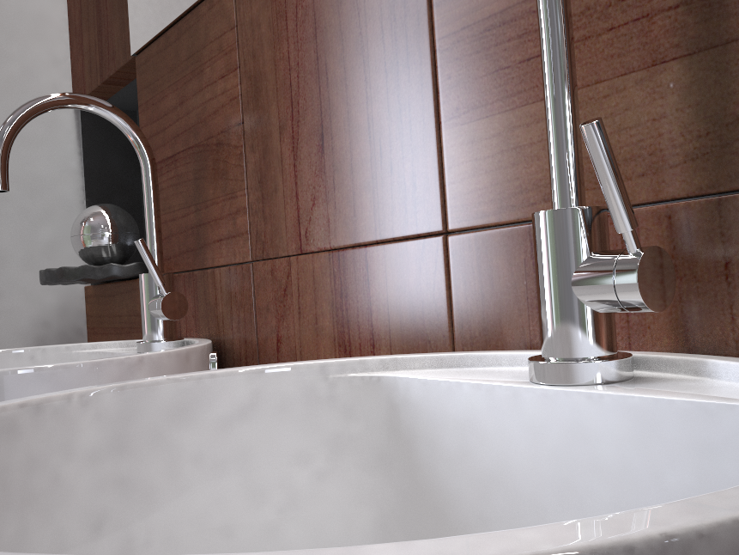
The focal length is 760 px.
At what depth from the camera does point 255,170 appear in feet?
2.70

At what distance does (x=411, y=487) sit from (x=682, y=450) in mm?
202

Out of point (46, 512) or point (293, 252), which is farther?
point (293, 252)

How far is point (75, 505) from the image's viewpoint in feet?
1.43

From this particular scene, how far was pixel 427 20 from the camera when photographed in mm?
590

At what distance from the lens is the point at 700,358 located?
396 millimetres

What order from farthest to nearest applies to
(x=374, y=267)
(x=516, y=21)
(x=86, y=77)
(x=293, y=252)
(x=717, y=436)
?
(x=86, y=77) → (x=293, y=252) → (x=374, y=267) → (x=516, y=21) → (x=717, y=436)

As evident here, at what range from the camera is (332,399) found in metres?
0.52

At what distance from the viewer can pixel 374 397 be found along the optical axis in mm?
519

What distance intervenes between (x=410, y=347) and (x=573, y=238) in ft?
0.79

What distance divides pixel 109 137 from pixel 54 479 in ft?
3.51

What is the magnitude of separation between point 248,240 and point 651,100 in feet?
1.65

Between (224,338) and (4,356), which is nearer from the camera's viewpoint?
(224,338)

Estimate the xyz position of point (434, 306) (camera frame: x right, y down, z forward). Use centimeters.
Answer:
(5, 2, 60)

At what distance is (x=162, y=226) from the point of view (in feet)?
3.41

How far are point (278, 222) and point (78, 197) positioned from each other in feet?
2.31

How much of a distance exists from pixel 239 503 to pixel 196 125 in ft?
1.84

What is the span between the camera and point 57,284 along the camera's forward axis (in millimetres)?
1220

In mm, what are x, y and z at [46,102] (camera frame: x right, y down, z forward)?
(-366, -198, 862)

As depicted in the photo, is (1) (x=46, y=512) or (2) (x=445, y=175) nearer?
(1) (x=46, y=512)

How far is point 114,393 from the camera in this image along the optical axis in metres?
0.46

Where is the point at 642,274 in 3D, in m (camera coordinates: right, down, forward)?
(0.14, 0.00, 0.38)

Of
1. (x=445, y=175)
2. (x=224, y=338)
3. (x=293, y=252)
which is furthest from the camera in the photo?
(x=224, y=338)
